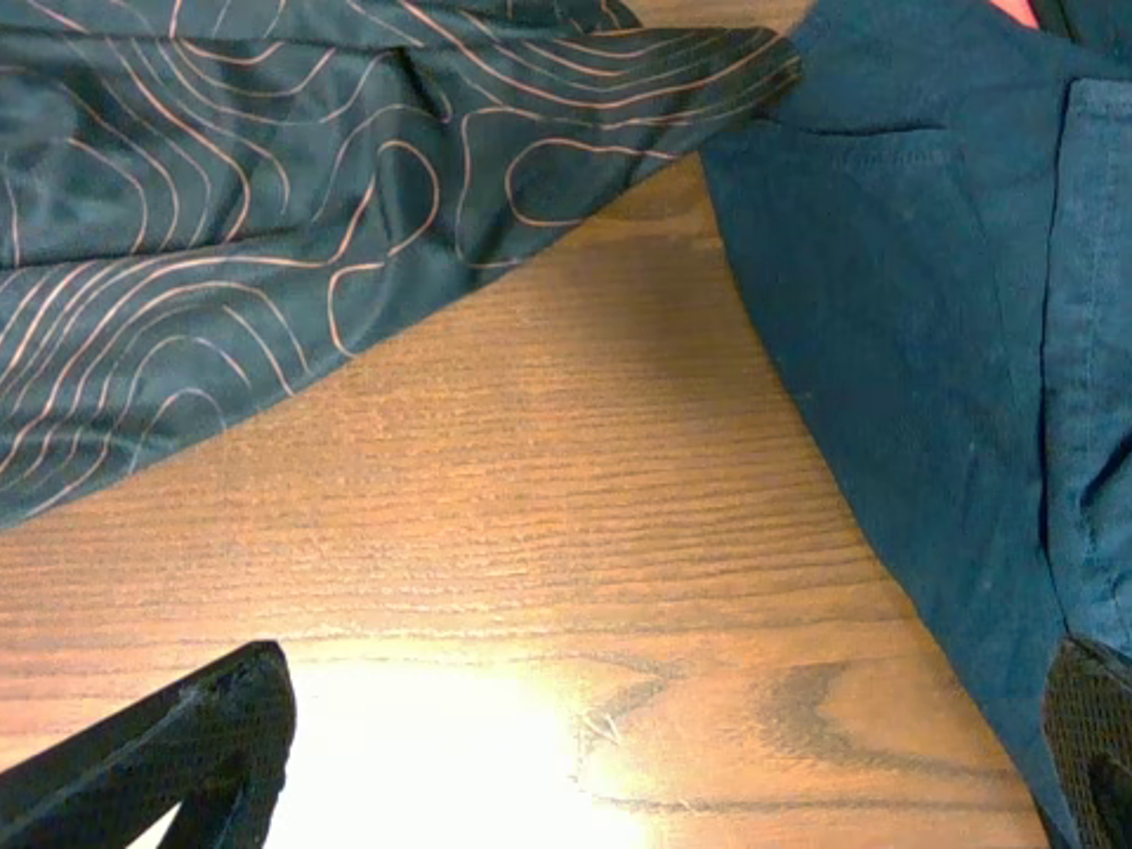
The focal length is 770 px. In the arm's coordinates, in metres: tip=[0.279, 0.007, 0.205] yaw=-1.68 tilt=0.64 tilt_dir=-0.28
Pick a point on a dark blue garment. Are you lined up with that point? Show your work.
Dark blue garment: pixel (1057, 239)
Going straight down, the gripper lands at: (592, 616)
Gap right in the image ~ 0.199 m
Gap up in the image ~ 0.162 m
Image right, in the arm's axes = (cos(yaw), sin(yaw)) = (cos(-1.68), sin(-1.68)) = (-0.109, -0.994)
Image up, in the arm's axes = (-sin(yaw), cos(yaw)) = (0.994, -0.109)
Move = gap right * image right + gap up * image up = 0.199 * (-0.109, -0.994) + 0.162 * (0.994, -0.109) = (0.139, -0.215) m
Goal = tip + move = (0.279, 0.007) + (0.139, -0.215) = (0.418, -0.208) m
Distance to move = sqrt(0.139**2 + (-0.215)**2) = 0.256 m
Lined up (within 0.02 m)? 0.256 >= 0.02, so no
